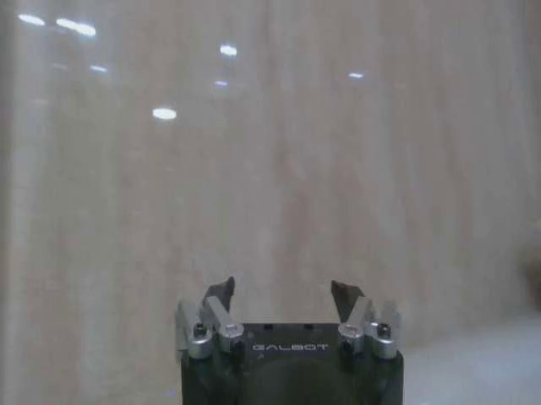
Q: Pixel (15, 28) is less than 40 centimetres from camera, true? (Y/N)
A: Y
